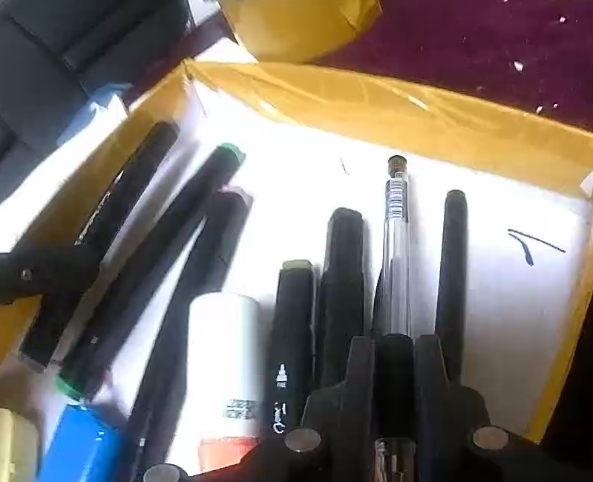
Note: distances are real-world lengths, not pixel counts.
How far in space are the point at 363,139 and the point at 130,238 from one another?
0.416ft

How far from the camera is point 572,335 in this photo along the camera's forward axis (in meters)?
0.100

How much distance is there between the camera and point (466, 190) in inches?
6.89

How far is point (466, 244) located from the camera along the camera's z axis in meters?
0.160

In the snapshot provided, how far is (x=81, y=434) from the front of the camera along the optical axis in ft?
0.501

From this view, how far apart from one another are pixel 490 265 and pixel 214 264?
10.9cm

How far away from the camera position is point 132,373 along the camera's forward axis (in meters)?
0.179

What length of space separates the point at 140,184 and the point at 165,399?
0.350ft

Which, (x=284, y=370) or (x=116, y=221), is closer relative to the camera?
(x=284, y=370)

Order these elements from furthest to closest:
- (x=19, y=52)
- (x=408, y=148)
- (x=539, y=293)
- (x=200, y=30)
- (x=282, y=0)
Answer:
1. (x=19, y=52)
2. (x=200, y=30)
3. (x=282, y=0)
4. (x=408, y=148)
5. (x=539, y=293)

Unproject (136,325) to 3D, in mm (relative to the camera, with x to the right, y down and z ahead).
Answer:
(-72, 37, 193)

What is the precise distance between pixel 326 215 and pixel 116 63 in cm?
101.3

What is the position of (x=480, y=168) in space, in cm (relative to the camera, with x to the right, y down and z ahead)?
(7.4, -2.9, 17.3)

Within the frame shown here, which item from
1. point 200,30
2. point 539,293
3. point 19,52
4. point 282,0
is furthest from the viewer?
point 19,52

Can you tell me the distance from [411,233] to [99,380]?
0.145 m

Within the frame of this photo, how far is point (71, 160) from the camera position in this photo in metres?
0.295

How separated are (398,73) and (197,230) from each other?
13.9 cm

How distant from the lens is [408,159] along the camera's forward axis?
192mm

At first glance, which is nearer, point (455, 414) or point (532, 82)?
point (455, 414)

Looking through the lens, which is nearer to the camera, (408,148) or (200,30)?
(408,148)

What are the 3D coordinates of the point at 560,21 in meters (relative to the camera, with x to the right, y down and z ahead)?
(0.156, -0.137, 0.222)

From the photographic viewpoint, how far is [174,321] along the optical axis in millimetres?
175

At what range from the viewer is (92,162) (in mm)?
221
